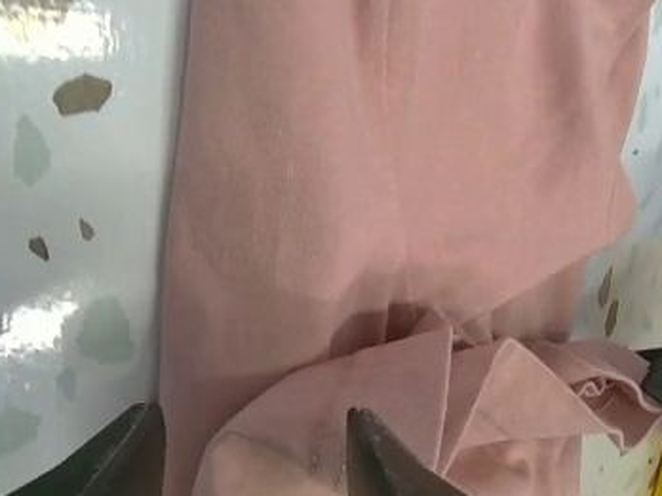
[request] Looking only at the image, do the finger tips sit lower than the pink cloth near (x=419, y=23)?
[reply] yes
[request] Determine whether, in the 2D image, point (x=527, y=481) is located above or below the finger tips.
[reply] below
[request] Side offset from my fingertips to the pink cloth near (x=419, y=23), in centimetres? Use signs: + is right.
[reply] 4.5
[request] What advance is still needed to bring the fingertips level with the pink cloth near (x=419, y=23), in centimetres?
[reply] 11.8
